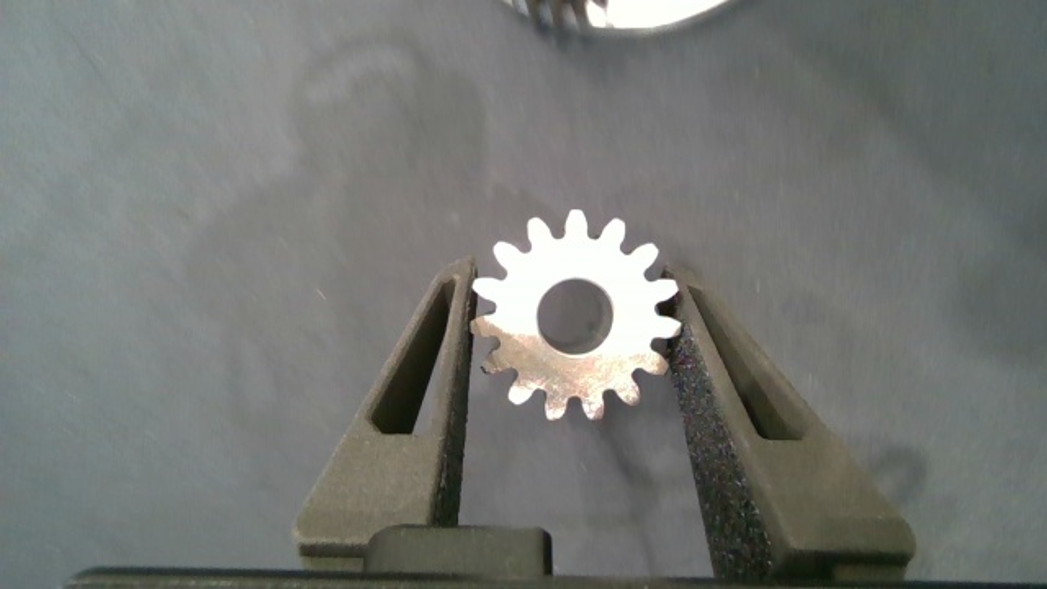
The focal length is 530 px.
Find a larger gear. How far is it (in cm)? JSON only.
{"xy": [573, 259], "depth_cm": 10.5}
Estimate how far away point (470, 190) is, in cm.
18.8
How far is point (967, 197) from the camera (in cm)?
17.6
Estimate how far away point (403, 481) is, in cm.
6.8
